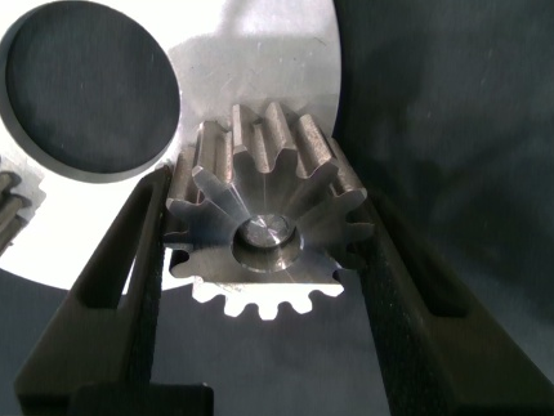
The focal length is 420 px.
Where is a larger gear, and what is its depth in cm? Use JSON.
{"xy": [266, 196], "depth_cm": 9.3}
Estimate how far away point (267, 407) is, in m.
0.195
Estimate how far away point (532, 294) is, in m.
0.169
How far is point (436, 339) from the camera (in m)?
0.073
